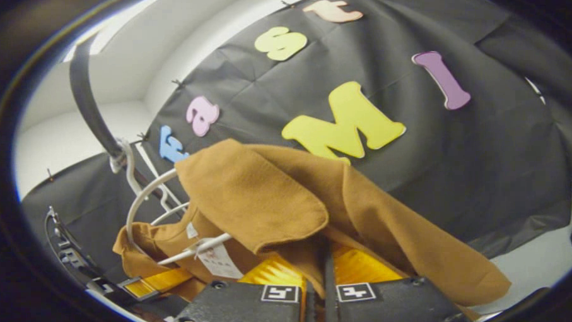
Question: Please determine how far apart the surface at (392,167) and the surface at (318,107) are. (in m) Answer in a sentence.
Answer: The segment joining the surface at (392,167) and the surface at (318,107) has a length of 0.340 m.

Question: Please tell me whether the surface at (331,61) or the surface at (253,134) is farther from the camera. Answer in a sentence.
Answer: Between the surface at (331,61) and the surface at (253,134), the one lying at greater depth is the surface at (253,134).

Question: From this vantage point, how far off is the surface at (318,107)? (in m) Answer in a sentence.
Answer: The range from the camera to the surface at (318,107) is 0.594 m.

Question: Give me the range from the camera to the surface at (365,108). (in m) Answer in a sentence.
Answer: The surface at (365,108) appears at a camera distance of 0.542 m.

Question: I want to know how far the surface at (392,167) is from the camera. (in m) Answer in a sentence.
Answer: The distance between the lens and the surface at (392,167) is 0.583 m.

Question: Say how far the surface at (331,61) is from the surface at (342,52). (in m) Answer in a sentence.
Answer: The distance from the surface at (331,61) to the surface at (342,52) is 0.054 m.

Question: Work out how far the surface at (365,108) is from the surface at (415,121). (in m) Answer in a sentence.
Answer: The distance from the surface at (365,108) to the surface at (415,121) is 0.172 m.

